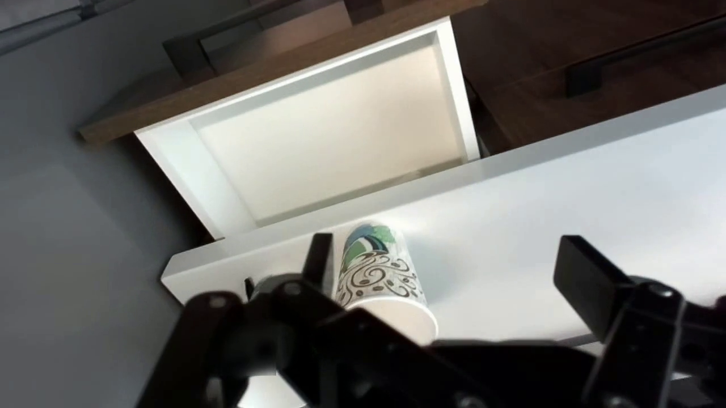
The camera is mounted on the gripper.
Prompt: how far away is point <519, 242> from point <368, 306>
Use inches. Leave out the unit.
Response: 8

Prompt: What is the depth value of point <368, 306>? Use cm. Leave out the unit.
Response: 33

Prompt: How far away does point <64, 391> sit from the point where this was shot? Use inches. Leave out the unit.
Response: 13

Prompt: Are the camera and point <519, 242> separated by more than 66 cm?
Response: no

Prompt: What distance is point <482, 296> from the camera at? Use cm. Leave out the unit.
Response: 48

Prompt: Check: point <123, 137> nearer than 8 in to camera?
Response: no

